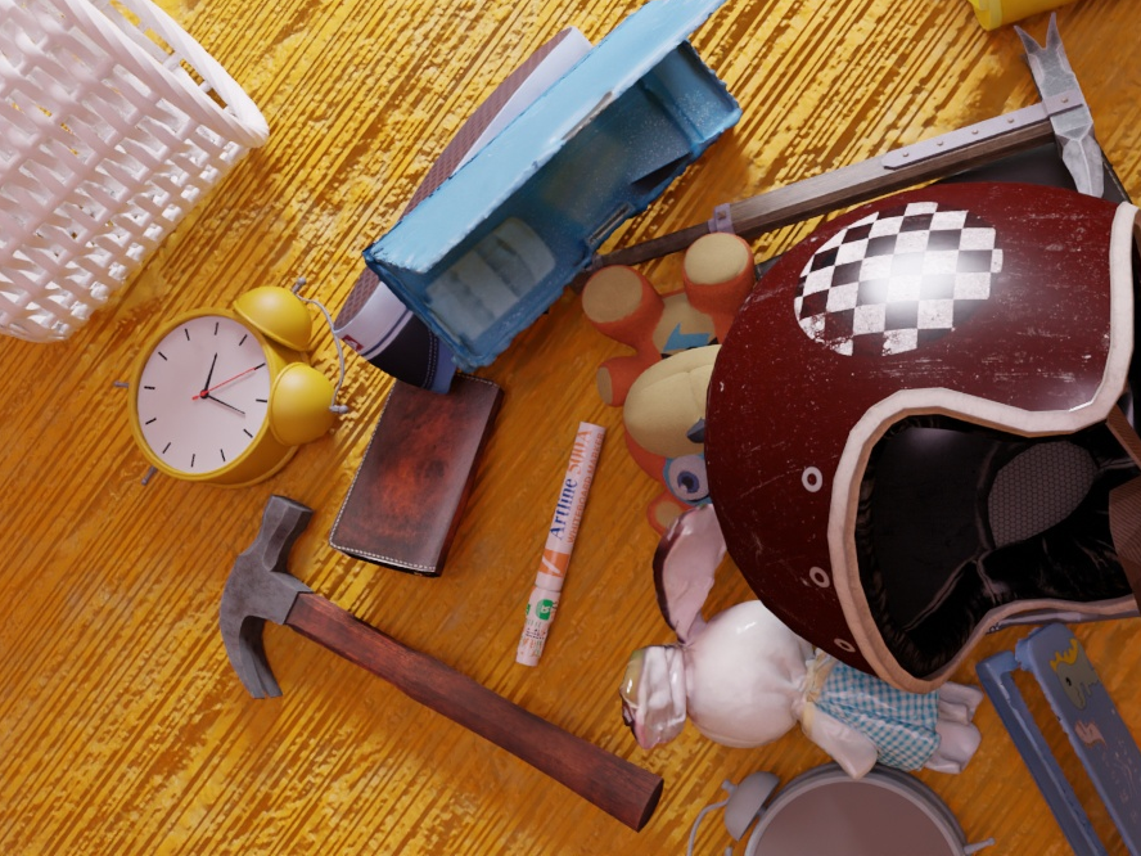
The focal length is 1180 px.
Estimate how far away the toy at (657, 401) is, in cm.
65.8
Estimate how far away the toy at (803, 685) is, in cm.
63.1
